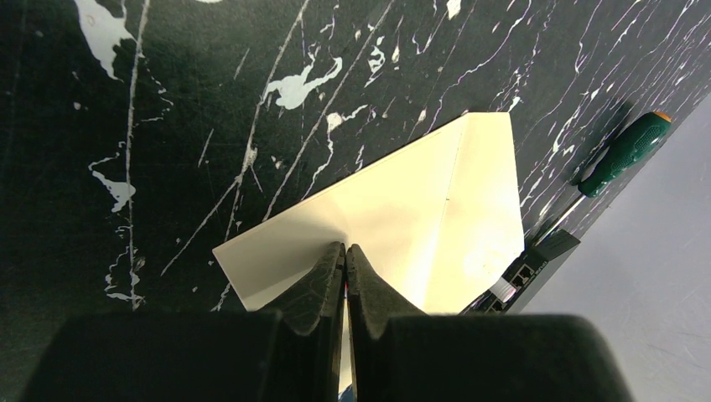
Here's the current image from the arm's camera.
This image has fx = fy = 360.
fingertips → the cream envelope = 1.9 inches
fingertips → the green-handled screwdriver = 12.0 inches
